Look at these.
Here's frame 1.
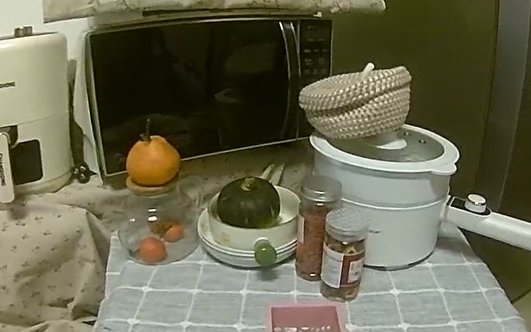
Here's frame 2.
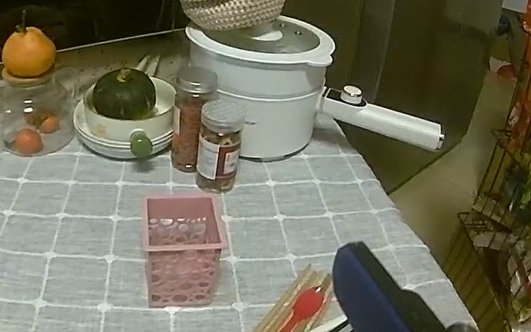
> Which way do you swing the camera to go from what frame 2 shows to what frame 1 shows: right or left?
left
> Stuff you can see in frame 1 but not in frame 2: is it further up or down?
up
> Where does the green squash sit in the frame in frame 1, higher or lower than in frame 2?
lower
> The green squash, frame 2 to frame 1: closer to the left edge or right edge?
right edge
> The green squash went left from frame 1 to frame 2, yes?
yes
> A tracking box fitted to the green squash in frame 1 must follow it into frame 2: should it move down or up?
up
